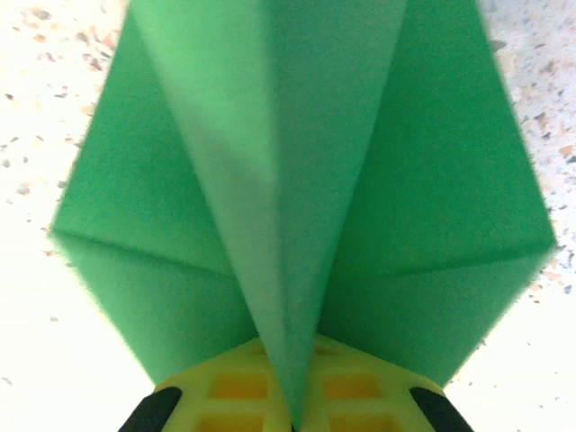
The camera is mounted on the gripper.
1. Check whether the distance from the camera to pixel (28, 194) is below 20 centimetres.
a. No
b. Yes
b. Yes
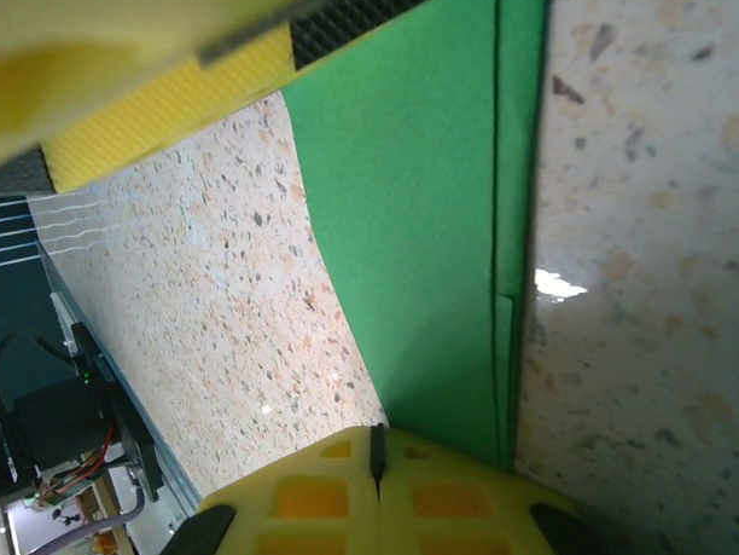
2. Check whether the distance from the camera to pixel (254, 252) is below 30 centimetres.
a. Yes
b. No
a. Yes
